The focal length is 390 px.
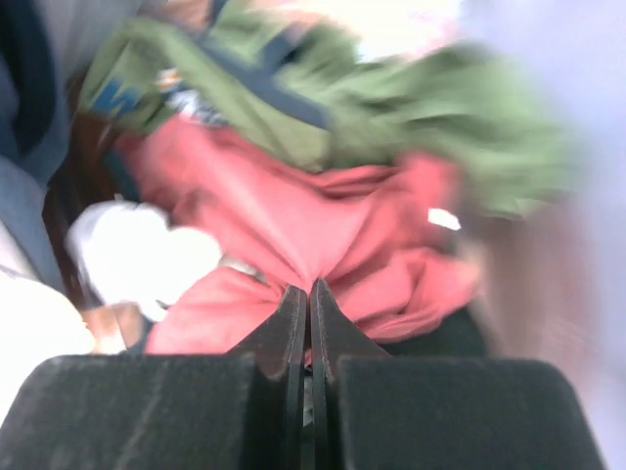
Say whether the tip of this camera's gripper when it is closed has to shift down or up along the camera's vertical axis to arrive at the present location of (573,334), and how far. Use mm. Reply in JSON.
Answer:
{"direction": "down", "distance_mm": 45}

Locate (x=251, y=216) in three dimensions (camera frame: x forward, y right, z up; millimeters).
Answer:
(198, -32, 12)

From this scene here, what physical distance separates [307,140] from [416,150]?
80 millimetres

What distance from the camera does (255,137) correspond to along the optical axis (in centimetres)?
25.8

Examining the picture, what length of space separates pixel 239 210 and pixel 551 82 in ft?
0.936

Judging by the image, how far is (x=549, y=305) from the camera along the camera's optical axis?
269 mm

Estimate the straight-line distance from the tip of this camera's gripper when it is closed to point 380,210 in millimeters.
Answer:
98

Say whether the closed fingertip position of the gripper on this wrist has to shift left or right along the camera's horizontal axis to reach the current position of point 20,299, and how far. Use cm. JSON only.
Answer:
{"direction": "left", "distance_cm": 16.5}

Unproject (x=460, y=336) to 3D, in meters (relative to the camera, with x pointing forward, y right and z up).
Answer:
(0.285, 0.109, -0.072)

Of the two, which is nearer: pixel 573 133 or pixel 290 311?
pixel 290 311

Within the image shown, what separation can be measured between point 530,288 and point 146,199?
0.296 metres

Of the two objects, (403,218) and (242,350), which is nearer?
(242,350)

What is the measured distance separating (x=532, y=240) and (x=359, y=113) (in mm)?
160

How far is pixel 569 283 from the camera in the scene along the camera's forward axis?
261mm

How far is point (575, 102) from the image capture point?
0.931 ft

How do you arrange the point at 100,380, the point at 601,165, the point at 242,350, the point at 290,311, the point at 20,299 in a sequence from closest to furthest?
the point at 100,380 < the point at 242,350 < the point at 290,311 < the point at 20,299 < the point at 601,165

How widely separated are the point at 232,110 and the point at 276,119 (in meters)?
0.030

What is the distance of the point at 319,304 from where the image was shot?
113 mm

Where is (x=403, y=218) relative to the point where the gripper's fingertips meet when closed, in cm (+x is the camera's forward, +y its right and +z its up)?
(9.3, 5.8, 3.2)

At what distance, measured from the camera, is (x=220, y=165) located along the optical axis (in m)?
0.223

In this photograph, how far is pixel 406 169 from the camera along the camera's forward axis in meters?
0.271

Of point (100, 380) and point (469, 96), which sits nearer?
point (100, 380)

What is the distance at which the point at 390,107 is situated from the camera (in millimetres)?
289

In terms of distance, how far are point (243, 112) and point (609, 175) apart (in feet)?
0.802

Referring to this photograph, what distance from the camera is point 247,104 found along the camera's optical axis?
25.8 cm

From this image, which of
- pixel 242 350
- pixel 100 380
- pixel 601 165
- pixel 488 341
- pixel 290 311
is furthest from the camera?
pixel 488 341

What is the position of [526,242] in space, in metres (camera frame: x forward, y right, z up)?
(0.288, 0.161, -0.002)
